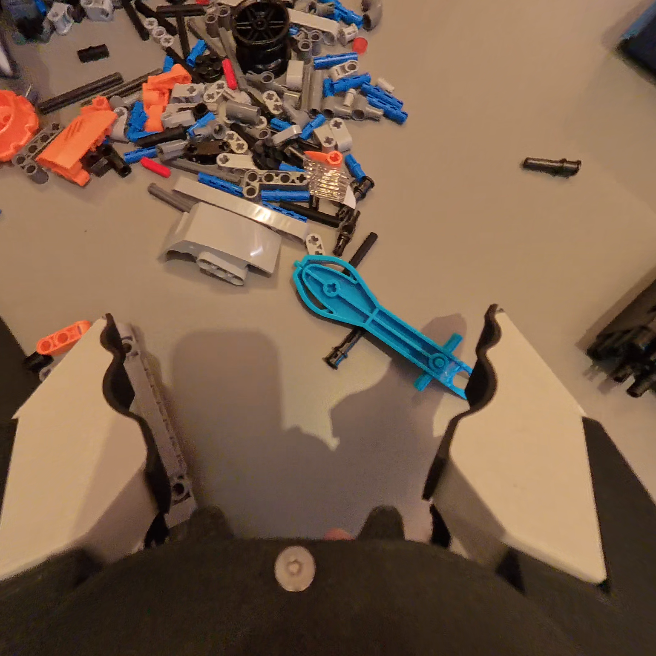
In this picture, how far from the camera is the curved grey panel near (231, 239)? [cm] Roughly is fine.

About 15 cm

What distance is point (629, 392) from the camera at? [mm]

About 150 mm

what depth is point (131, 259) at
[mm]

About 161 mm

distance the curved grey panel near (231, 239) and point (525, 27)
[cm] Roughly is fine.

About 21 cm

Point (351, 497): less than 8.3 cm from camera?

No

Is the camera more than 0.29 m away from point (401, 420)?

No

